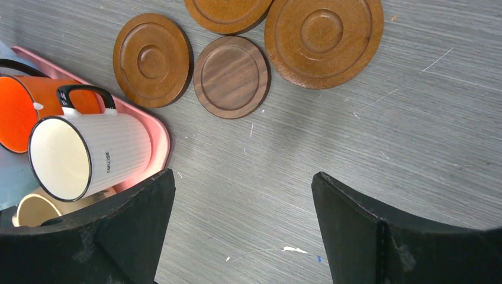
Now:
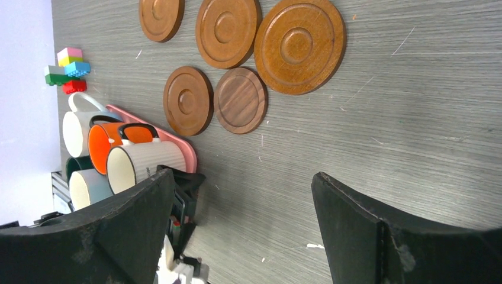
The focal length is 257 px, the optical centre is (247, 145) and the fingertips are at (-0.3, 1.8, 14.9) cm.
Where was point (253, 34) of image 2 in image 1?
[268, 0]
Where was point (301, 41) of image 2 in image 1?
[326, 27]
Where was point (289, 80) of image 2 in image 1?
[303, 70]
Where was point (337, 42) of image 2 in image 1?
[372, 42]
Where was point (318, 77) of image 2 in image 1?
[340, 76]
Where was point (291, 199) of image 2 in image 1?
[275, 199]
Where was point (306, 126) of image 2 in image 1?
[310, 125]
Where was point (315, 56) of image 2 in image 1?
[341, 50]
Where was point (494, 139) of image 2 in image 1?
[489, 172]
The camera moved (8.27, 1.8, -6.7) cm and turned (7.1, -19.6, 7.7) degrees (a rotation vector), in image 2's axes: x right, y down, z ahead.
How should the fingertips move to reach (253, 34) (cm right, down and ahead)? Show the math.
In image 1: (268, 0)
Lens distortion: small
With the camera's turn undone = (268, 0) rotated by (-7.1, 19.6, -7.7) degrees = (339, 23)
Parallax in x = 339 - 253 = 86 px
Pixels from centre = 339 - 247 = 92 px
Depth = (focal length * move right - pixels from centre * move ahead) / parallax = (257 * 8.27 - 92 * (-6.7)) / 86 = (2125.39 - (-616.4)) / 86 = 2741.79 / 86 = 31.9 cm
Right of the camera ~ 0.6 cm
Down from the camera ~ -13.9 cm
From the fingertips = (right, down, depth) - fingertips = (0.6, -13.9, 31.9) - (-0.3, 1.8, 14.9) = (0.9, -15.7, 17.0) cm
Between the fingers? no
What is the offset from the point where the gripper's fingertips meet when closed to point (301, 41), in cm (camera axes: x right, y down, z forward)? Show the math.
In image 1: (326, 27)
Lens distortion: small
With the camera's turn undone = (326, 27) rotated by (-7.1, 19.6, -7.7) degrees = (412, 31)
Parallax in x = 412 - 301 = 111 px
Pixels from centre = 412 - 247 = 165 px
Depth = (focal length * move right - pixels from centre * move ahead) / parallax = (257 * 8.27 - 165 * (-6.7)) / 111 = (2125.39 - (-1105.5)) / 111 = 3230.89 / 111 = 29.1 cm
Right of the camera = (x - centre x) * depth / focal length = (301 - 247) * 29.1 / 257 = 6.1 cm
Down from the camera = (y - centre y) * depth / focal length = (41 - 145) * 29.1 / 257 = -11.8 cm
From the fingertips = (right, down, depth) - fingertips = (6.1, -11.8, 29.1) - (-0.3, 1.8, 14.9) = (6.4, -13.6, 14.2) cm
Between the fingers? no
